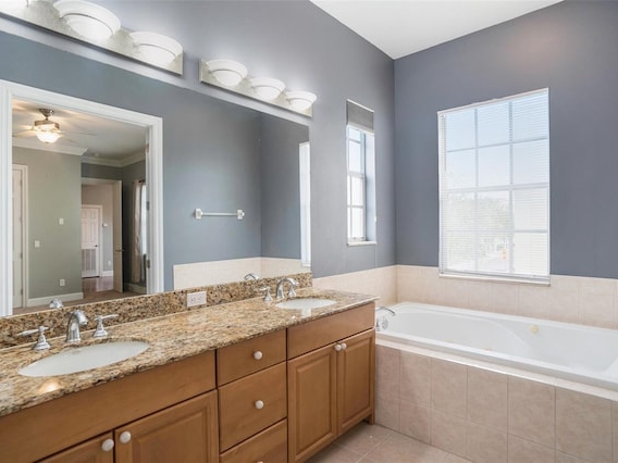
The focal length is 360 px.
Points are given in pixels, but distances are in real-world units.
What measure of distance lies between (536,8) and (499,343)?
277 centimetres

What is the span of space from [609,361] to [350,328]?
75.0 inches

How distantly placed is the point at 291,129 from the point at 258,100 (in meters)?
0.34

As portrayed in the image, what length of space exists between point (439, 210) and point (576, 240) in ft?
3.76

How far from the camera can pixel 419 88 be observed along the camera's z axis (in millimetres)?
3662

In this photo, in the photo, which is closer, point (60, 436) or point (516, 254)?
point (60, 436)

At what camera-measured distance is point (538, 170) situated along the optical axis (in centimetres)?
302

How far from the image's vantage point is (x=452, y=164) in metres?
3.53

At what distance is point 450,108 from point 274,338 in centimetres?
289

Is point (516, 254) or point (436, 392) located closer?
point (436, 392)

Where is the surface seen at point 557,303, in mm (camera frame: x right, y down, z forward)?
(2023, 588, 2900)

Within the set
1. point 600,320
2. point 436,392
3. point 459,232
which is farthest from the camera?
point 459,232

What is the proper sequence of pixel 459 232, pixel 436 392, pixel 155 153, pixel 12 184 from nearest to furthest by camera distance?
pixel 12 184 → pixel 155 153 → pixel 436 392 → pixel 459 232

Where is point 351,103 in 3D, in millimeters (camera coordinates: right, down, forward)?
(387, -1146, 3225)

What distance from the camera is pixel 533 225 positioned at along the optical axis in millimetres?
3054

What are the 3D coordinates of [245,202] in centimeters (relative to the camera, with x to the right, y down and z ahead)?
(-40, -18, 228)

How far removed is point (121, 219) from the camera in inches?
69.5

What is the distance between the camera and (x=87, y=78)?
1.63 m

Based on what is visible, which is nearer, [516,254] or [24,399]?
[24,399]

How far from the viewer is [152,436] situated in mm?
1256

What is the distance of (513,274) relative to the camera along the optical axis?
3.16 meters

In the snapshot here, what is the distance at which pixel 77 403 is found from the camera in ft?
3.56

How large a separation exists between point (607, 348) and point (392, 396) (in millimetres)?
1604
